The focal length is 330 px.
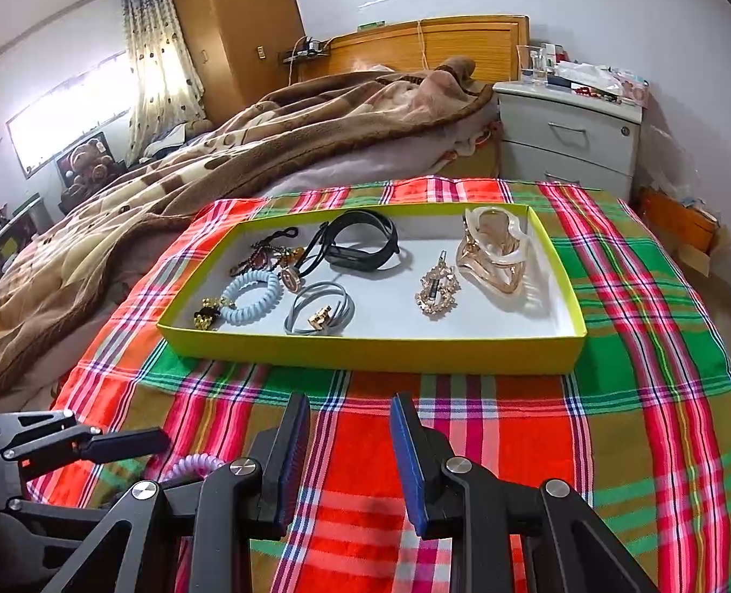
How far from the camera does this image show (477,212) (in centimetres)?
25.3

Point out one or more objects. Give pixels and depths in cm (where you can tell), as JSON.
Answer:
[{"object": "purple tie", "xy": [194, 465]}, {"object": "grey nightstand", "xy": [565, 137], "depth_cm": 65.1}, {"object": "brown blanket", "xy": [188, 175], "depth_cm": 77.4}, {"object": "wooden headboard", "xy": [431, 40], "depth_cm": 107.5}, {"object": "tray", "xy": [371, 355], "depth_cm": 17.7}]

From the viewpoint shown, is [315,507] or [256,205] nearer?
[315,507]

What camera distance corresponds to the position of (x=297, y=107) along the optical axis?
1.157 metres

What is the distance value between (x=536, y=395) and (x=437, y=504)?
0.397 ft

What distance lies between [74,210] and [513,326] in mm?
1855

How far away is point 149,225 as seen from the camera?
454mm

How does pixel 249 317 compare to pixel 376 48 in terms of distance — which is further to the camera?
pixel 376 48

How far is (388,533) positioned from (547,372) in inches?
4.74

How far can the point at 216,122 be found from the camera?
2045 mm

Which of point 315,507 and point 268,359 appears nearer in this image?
point 315,507

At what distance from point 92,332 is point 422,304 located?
0.515 m

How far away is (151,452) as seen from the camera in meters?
0.156

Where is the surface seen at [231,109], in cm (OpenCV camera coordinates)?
(-83.6, -123.0, 177.5)

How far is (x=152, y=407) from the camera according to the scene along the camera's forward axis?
0.189 m

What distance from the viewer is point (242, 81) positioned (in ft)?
5.184

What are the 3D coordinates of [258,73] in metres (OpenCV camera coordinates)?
(-0.617, -1.372, 1.606)

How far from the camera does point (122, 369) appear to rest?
8.63 inches
